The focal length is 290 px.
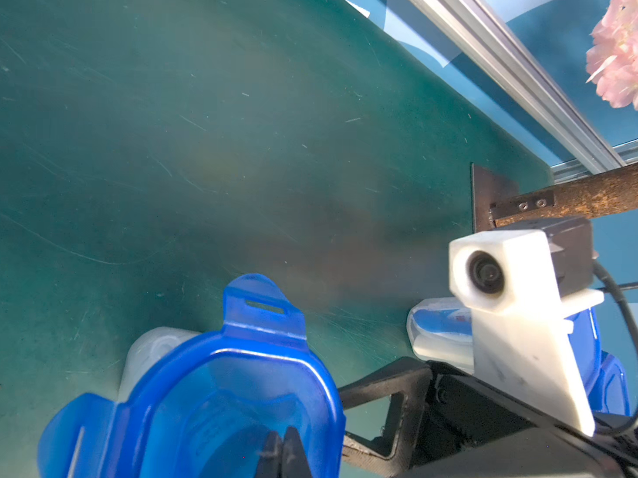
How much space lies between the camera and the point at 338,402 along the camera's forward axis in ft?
0.35

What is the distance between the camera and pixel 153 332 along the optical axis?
0.630 feet

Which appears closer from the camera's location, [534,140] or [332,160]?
[332,160]

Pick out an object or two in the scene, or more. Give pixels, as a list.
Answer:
- blue lid [231,392]

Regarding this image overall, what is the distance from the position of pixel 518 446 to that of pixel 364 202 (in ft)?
0.83

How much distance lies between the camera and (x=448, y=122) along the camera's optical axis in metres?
0.46

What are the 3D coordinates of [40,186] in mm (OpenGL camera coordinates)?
(-178, 32, -168)

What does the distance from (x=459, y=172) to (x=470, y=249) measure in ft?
1.19

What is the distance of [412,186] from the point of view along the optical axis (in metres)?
0.39

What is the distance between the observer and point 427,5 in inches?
12.97

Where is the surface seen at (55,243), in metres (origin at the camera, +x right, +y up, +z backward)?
(-0.170, -0.002, -0.168)

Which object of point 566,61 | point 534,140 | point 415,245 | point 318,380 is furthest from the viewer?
point 534,140

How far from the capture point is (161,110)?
0.723ft

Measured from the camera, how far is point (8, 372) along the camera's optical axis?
144 millimetres

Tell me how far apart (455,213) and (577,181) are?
0.473 feet

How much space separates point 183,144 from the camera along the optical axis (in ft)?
0.74

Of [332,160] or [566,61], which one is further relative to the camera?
[566,61]

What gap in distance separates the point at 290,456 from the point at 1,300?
19.8 centimetres
